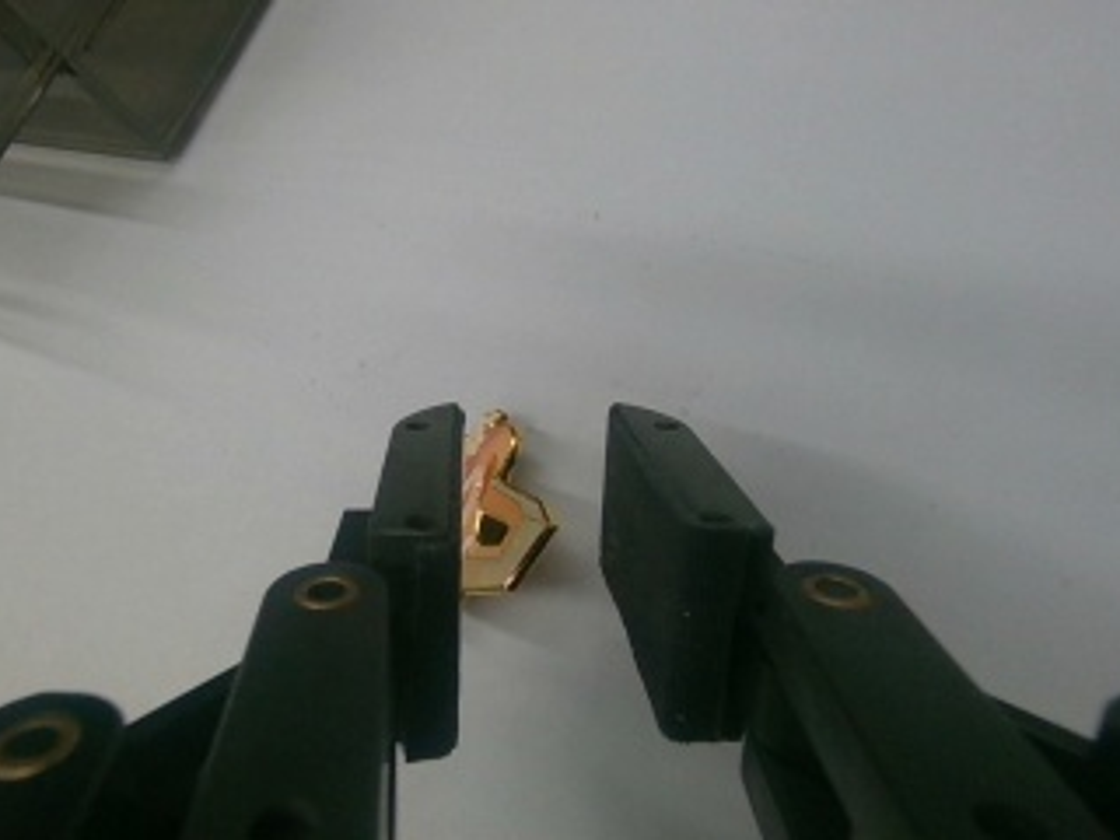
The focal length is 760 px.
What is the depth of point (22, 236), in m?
0.231
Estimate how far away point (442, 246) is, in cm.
17.0
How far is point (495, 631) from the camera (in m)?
0.130
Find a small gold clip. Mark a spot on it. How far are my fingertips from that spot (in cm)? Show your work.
Where the fingertips would meet: pixel (511, 464), depth: about 11.2 cm
Small gold clip: pixel (509, 526), depth: about 12.5 cm
Ahead = object depth - fingertip depth = 12.5 - 11.2 = 1.3 cm
Right of the fingertips: about 0.1 cm
Down from the fingertips: about 1.1 cm
Distance = sqrt(ahead^2 + right^2 + down^2) = sqrt(1.3^2 + 0.1^2 + 1.1^2) = 1.7 cm
